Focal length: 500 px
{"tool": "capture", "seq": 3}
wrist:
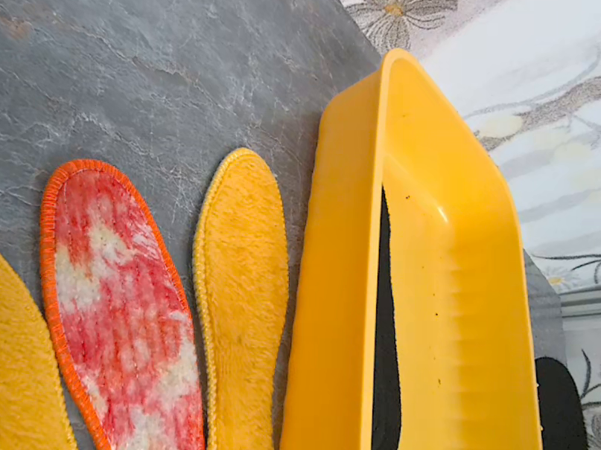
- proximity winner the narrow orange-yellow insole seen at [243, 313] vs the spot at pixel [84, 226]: the spot at pixel [84, 226]
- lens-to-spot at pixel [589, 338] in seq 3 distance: 86.9 cm
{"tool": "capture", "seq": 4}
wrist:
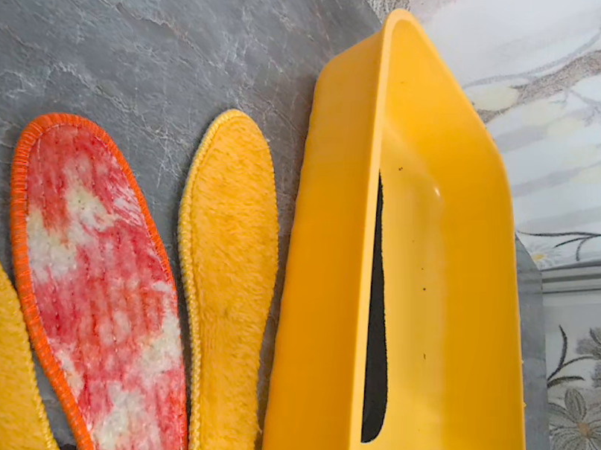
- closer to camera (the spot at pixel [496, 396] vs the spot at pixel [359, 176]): the spot at pixel [359, 176]
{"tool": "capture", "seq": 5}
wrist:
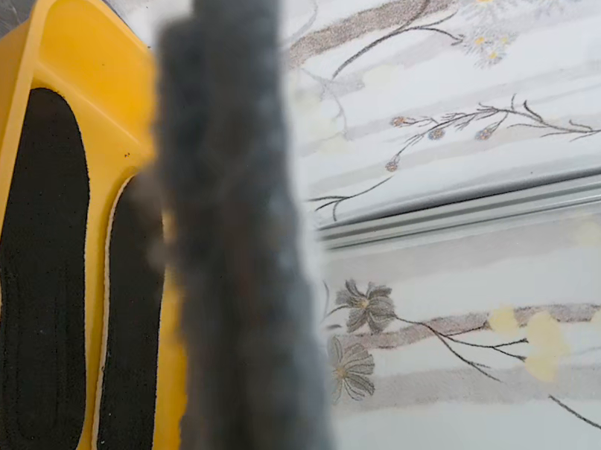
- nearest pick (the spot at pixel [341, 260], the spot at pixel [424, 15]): the spot at pixel [424, 15]
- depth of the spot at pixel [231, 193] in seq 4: 28.1 cm
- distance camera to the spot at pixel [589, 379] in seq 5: 76.1 cm
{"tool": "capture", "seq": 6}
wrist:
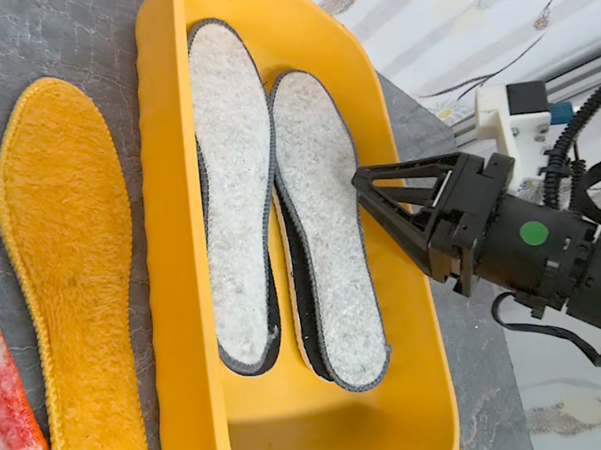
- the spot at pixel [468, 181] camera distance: 33.7 cm
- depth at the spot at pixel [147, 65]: 30.7 cm
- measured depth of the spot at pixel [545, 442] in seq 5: 74.5 cm
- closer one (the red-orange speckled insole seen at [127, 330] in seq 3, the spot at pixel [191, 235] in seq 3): the red-orange speckled insole seen at [127, 330] in seq 3
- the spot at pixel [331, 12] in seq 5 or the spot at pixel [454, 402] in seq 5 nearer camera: the spot at pixel [331, 12] in seq 5
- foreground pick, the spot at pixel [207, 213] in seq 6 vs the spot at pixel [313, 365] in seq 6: the spot at pixel [207, 213] in seq 6
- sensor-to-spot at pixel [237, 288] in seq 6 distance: 31.3 cm
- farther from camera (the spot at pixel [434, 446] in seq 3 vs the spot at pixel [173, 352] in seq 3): the spot at pixel [434, 446] in seq 3
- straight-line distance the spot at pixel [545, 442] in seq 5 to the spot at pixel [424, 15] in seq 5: 55.1 cm
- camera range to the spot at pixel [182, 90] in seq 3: 29.2 cm
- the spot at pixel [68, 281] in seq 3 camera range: 20.3 cm
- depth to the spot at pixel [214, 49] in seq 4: 29.6 cm
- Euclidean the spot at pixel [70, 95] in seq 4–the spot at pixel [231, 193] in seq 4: 10.2 cm
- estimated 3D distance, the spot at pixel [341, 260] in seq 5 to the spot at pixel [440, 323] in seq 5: 18.4 cm
